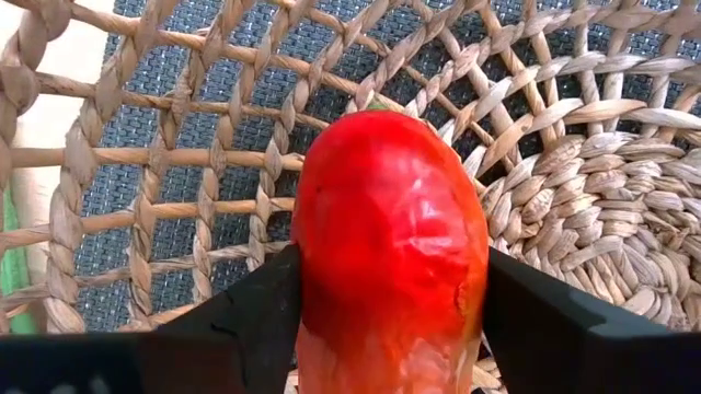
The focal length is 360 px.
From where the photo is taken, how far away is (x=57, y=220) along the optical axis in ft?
0.353

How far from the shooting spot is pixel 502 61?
14.1cm

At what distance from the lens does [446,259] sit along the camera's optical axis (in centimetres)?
8.1

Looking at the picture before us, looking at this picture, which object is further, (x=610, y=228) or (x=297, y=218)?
(x=610, y=228)

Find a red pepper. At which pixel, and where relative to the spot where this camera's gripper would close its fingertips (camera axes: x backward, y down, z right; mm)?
(391, 254), offset (29, -6, -3)

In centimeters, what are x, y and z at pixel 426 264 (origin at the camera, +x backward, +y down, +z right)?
(-8.0, 1.5, 1.6)

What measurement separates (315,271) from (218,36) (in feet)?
0.255

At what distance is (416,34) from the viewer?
0.138m

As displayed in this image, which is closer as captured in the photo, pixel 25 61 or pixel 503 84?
pixel 25 61

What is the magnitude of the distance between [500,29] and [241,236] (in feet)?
0.435

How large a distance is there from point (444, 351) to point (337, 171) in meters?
0.050

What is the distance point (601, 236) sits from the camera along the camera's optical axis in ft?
0.474

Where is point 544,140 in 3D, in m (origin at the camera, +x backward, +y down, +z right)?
(-0.144, -0.023, 0.076)

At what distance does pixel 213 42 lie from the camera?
10.8cm

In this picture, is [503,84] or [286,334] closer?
[286,334]

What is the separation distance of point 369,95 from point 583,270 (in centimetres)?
11.4

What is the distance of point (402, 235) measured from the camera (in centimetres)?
8.0

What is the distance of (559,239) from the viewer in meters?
0.146
